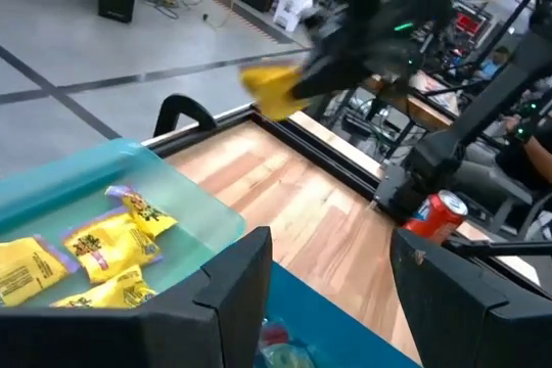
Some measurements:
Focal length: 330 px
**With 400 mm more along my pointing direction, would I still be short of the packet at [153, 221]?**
No

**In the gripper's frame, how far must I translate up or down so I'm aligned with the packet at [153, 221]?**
109 mm down

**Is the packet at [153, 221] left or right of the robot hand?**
Left

